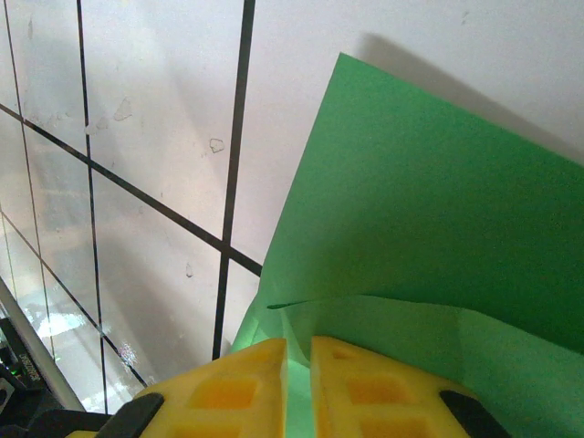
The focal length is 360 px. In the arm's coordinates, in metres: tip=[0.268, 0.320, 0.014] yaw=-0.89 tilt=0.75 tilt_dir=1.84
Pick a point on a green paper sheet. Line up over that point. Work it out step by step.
Green paper sheet: at (418, 203)
Going straight down, the gripper lands at: (299, 355)
Offset right in the picture ≈ 0.030 m
Offset up in the picture ≈ 0.042 m
Picture right, in the arm's axes = (cos(yaw), sin(yaw)) = (cos(-0.89), sin(-0.89)) = (0.629, -0.777)
Picture up, in the arm's axes = (-sin(yaw), cos(yaw)) = (0.777, 0.629)
Move = offset right · picture right + offset up · picture up = 0.030 · (0.629, -0.777) + 0.042 · (0.777, 0.629) = (0.052, 0.003) m
Goal = tip + move = (0.268, 0.320) + (0.052, 0.003) = (0.320, 0.323) m
Length of the move = √(0.052² + 0.003²) = 0.052 m
Already lined up (within 0.02 m)? 0.052 ≥ 0.02, so no
